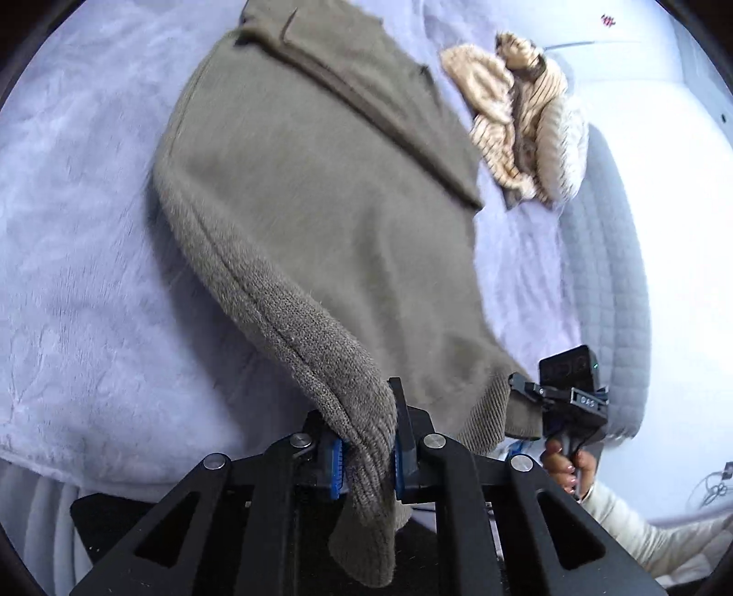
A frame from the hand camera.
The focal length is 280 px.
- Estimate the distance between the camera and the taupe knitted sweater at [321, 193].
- approximately 18.9 cm
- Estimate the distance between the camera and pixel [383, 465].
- approximately 8.0 cm
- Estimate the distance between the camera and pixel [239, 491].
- approximately 5.8 cm
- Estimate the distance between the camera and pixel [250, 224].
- approximately 14.6 cm
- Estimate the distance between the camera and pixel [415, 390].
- approximately 21.9 cm
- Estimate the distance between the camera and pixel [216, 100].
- approximately 12.1 cm
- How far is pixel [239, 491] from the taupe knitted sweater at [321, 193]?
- approximately 18.6 cm
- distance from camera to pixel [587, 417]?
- approximately 22.0 cm
